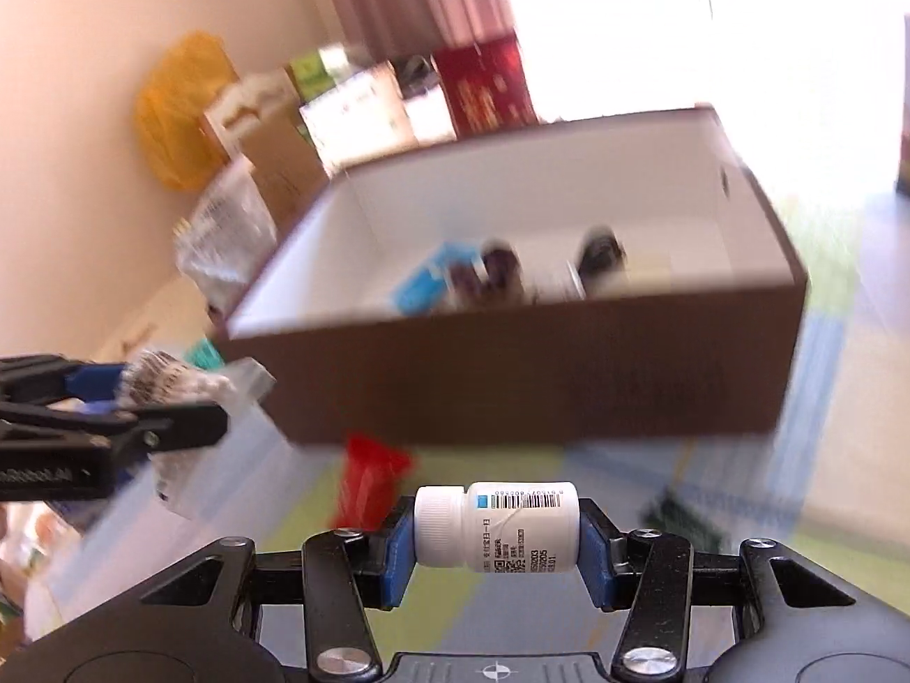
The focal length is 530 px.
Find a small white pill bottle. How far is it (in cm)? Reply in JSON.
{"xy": [491, 528], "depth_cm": 11.5}
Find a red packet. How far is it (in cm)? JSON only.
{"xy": [375, 471], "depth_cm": 29.9}
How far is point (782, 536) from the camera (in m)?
0.242
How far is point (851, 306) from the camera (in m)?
0.331
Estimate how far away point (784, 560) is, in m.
0.078
